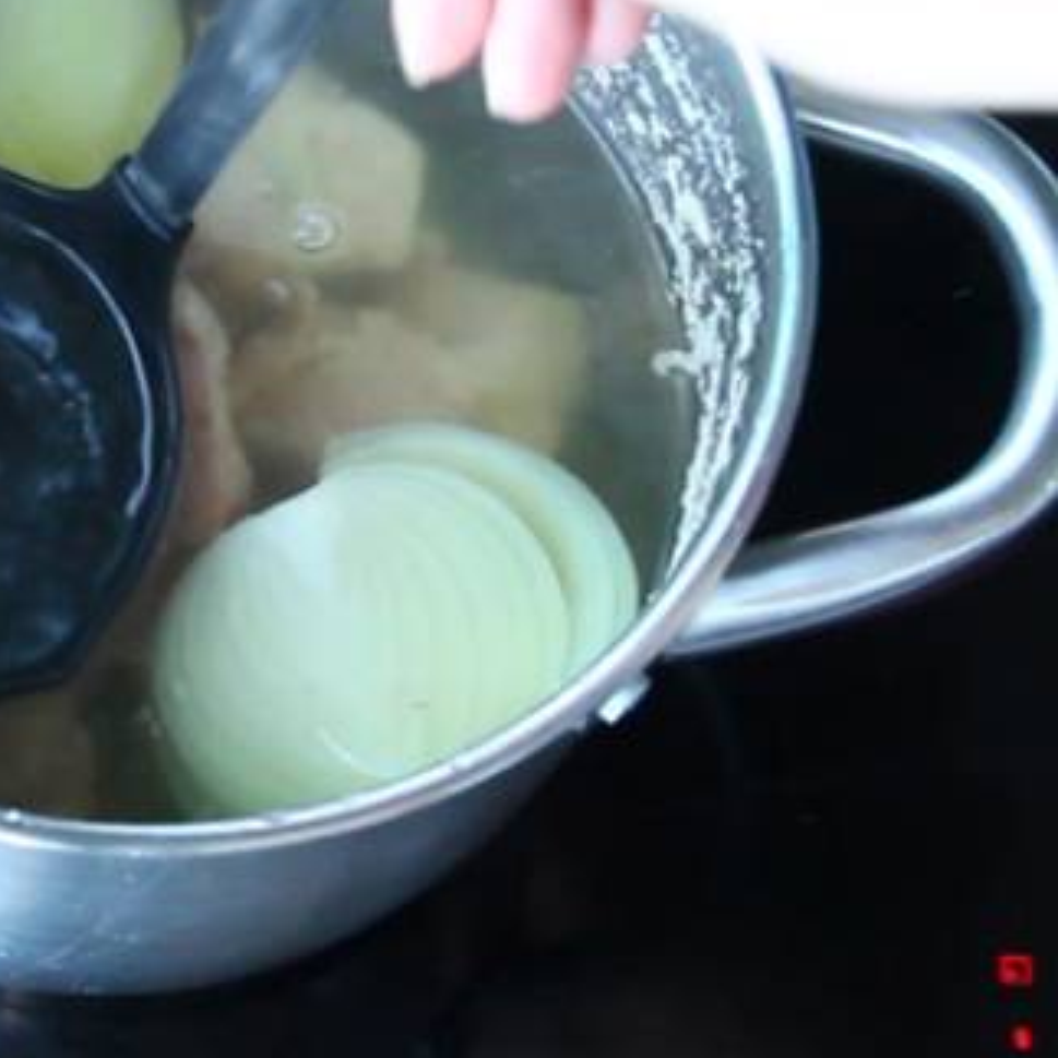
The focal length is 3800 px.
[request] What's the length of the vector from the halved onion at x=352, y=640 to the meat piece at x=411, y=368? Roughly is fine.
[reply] 8 centimetres
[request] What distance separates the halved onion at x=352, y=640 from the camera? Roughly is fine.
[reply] 65 centimetres
